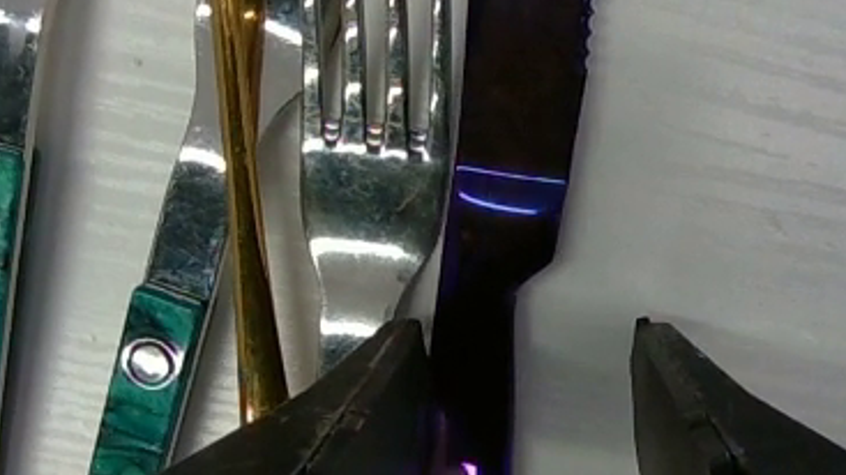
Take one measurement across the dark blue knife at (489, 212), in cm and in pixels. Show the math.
Physical span ≈ 1.7 cm
Edge pixels: (451, 208), (559, 220)
Span in the image = sqrt((559 - 451)^2 + (220 - 208)^2) = 109 px
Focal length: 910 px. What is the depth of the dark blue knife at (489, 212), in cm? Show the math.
Depth = focal length * physical span / span in the image = 910 * 1.7 / 109 = 14.2 cm
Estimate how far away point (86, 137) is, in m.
0.15
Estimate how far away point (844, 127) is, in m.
0.14
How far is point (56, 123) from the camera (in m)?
0.15
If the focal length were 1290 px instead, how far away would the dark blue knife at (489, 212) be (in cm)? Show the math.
Depth = focal length * physical span / span in the image = 1290 * 1.7 / 109 = 20.1 cm
